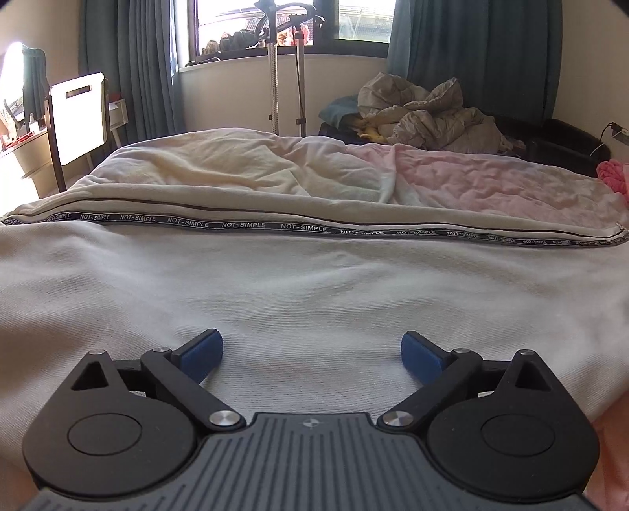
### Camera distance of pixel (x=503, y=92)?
126.8 centimeters.

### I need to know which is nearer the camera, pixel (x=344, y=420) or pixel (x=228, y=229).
Pixel (x=344, y=420).

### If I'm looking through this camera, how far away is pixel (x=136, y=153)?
39.2 centimeters.

